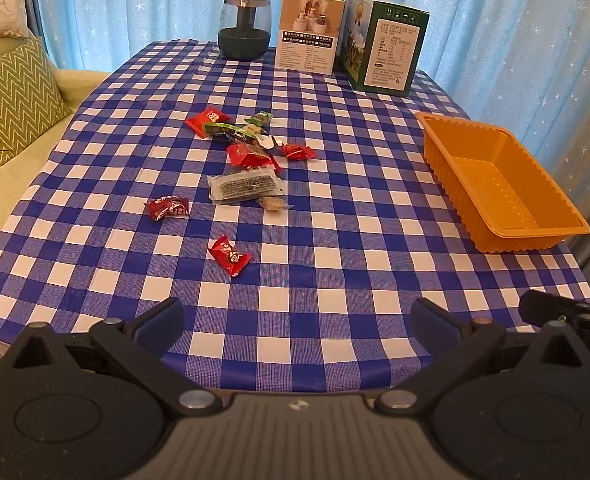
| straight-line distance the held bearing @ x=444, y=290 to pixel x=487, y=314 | Not found |
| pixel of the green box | x=384, y=47 |
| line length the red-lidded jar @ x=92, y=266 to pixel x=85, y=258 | Not in view |
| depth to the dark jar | 70.0 cm |
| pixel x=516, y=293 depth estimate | 35.7 cm |
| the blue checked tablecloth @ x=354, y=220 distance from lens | 41.0 cm |
